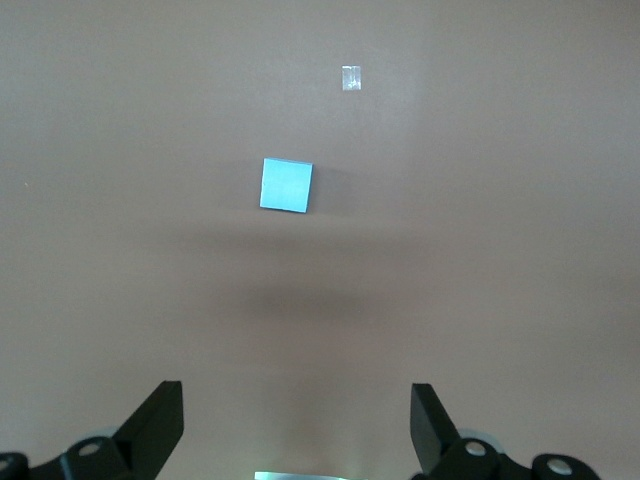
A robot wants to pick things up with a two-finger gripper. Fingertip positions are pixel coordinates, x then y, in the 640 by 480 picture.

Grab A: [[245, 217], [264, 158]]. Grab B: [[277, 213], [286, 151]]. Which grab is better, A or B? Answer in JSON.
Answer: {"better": "B", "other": "finger_hits_object"}

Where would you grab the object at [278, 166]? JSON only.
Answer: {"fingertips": [[257, 179], [318, 188]]}

